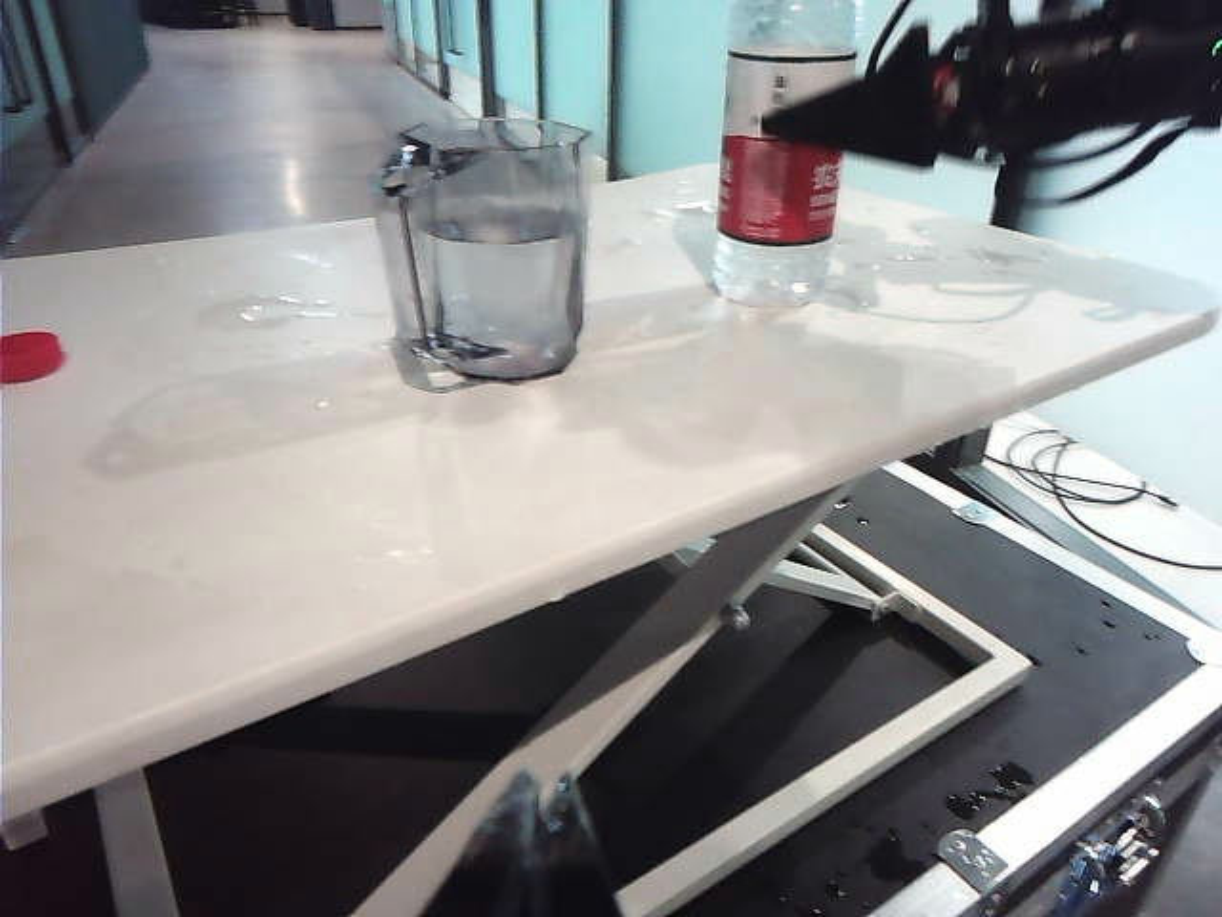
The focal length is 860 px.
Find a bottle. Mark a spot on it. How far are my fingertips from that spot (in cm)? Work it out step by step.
Where the fingertips would meet: pixel (542, 808), depth ≈ 9.5 cm
Bottle: pixel (791, 46), depth ≈ 41.5 cm
Ahead = object depth - fingertip depth = 41.5 - 9.5 = 32.0 cm
Right of the fingertips ≈ 8.7 cm
Down from the fingertips ≈ -23.5 cm
Distance = √(ahead² + right² + down²) = √(32.0² + 8.7² + (-23.5)²) = 40.6 cm
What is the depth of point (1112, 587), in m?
0.752
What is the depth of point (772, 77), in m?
0.423
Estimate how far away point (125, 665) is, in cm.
23.6
